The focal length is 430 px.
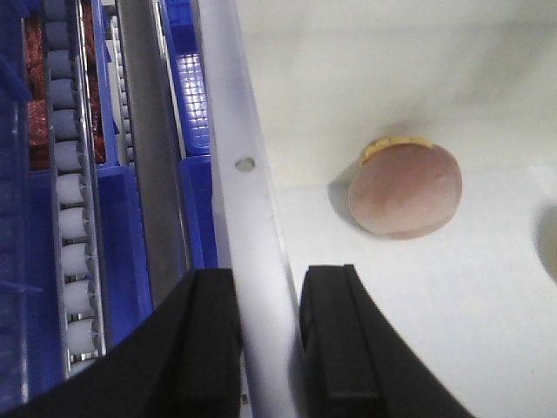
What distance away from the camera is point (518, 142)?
37.2 centimetres

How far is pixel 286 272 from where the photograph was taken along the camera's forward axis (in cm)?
11.1

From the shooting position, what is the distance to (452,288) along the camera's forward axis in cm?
33.6

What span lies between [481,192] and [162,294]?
0.944ft

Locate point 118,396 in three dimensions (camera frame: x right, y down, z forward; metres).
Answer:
(-0.022, 0.031, 0.065)

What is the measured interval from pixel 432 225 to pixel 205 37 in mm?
251

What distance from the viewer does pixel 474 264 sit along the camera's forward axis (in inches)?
13.71

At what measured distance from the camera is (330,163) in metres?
0.347

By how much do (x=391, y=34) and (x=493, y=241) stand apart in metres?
0.211

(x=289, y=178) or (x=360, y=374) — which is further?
(x=289, y=178)

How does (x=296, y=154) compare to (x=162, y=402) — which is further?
(x=296, y=154)

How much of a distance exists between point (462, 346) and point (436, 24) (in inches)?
8.70

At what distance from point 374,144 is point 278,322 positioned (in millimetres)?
253

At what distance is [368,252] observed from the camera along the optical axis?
1.131ft

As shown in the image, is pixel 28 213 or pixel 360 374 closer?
pixel 360 374

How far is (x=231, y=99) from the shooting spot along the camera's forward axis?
0.141 metres

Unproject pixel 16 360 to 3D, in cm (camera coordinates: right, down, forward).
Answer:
(-19.2, 13.1, 33.1)

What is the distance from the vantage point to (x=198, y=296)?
99 mm

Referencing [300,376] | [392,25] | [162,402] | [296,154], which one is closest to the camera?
[162,402]

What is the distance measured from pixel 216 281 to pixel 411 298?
0.264 m

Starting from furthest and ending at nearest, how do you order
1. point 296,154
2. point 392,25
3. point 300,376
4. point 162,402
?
point 296,154 → point 392,25 → point 300,376 → point 162,402

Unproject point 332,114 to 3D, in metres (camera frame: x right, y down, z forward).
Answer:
(0.044, -0.052, 0.298)

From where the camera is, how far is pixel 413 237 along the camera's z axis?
34.6 cm
